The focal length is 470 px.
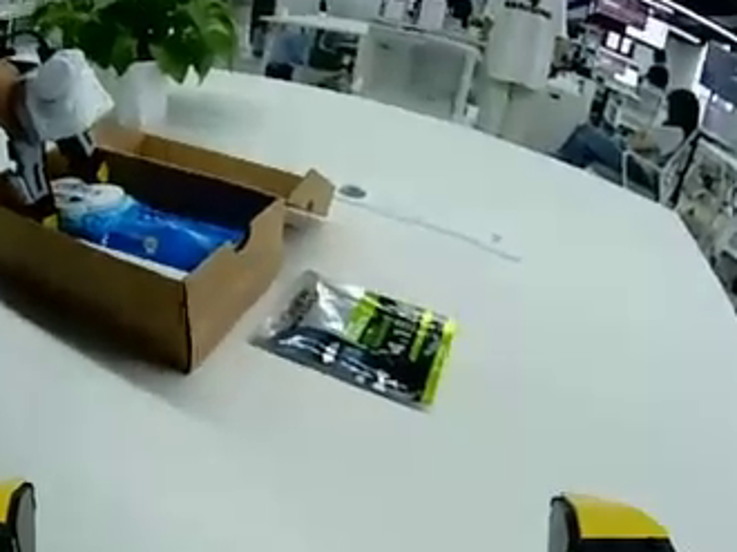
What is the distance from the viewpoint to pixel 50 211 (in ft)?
1.232

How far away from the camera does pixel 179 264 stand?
1.240ft

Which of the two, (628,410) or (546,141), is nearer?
(628,410)

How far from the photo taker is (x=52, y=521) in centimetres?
21.1

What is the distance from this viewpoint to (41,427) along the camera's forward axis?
26.1cm

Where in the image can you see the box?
[123, 251]

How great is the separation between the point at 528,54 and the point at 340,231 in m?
2.466

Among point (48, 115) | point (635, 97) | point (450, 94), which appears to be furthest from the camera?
point (635, 97)

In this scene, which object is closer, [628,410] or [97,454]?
[97,454]

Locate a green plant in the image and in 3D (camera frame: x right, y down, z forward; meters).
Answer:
(132, 27), at (-0.359, -0.402, 0.610)

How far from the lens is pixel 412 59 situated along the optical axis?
6.109 ft

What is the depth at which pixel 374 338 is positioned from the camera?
1.364ft

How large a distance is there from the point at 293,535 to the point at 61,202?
0.373 metres

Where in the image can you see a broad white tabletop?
(492, 441)

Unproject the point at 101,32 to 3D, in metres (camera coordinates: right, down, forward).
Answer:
(-0.414, -0.401, 0.600)

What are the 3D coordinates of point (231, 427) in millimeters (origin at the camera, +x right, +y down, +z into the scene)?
(-94, 107, 309)

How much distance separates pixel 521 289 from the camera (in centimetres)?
54.5

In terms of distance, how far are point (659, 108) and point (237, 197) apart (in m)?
4.473

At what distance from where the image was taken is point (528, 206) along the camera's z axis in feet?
2.527

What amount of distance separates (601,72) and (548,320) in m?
3.157
